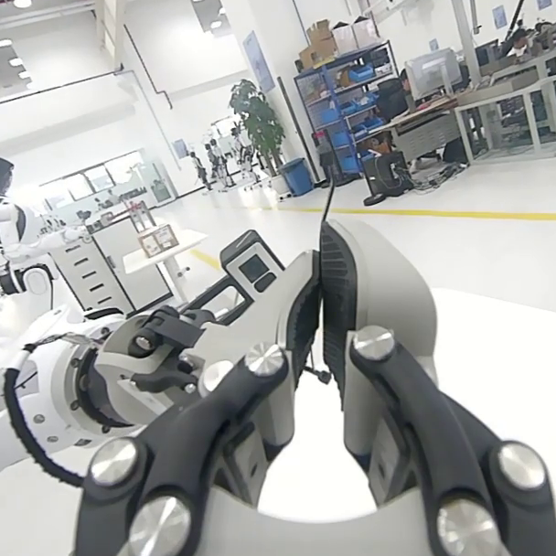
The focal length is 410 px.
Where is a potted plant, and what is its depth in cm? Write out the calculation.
Location: (246, 99)
Opposite edges: (236, 84), (282, 159)
Size in the image = √((282 − 236)² + (159 − 84)²) = 88 px
Physical size ≈ 117.4 cm
Distance from the camera = focal length × physical size ÷ size in the image = 410 × 117.4 ÷ 88 = 547.0 cm
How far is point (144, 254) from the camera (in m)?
2.889
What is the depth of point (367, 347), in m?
0.086
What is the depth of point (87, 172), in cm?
638.4
